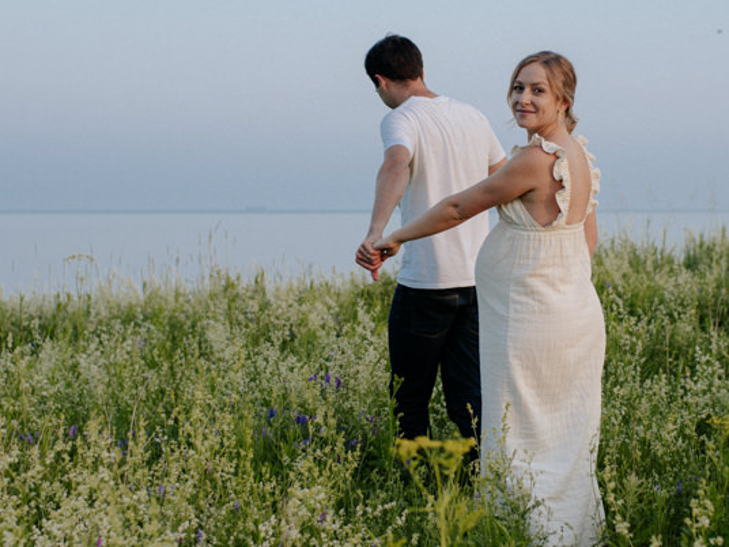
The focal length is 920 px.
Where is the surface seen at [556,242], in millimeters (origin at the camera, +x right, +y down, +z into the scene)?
(843, -133, 3968)

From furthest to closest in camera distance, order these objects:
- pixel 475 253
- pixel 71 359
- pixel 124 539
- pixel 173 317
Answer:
pixel 173 317
pixel 71 359
pixel 475 253
pixel 124 539

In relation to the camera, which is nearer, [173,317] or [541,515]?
[541,515]

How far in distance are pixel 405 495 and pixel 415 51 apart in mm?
2421

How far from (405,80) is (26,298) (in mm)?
6445

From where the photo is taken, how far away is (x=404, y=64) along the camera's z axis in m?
5.14

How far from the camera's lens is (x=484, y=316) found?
4148mm

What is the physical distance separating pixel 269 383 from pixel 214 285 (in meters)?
4.05

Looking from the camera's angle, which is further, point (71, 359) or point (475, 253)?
point (71, 359)

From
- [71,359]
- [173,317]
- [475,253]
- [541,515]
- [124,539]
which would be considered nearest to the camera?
[124,539]

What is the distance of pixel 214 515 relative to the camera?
3848 mm

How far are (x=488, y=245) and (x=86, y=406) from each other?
10.4 ft

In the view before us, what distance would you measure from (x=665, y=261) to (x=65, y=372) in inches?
247

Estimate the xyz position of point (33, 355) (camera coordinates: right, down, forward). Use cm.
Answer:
(-276, 68, 813)

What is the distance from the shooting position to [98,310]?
31.7 ft

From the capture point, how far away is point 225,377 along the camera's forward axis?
6124mm

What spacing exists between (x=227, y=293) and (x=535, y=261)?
5.99 m

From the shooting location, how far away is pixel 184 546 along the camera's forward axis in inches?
147

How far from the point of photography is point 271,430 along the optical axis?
523 centimetres

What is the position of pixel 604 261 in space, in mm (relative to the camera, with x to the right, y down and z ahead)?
(2417, -114, 9095)

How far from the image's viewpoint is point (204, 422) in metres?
4.29

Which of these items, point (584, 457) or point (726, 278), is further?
point (726, 278)

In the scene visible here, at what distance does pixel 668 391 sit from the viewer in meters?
5.61
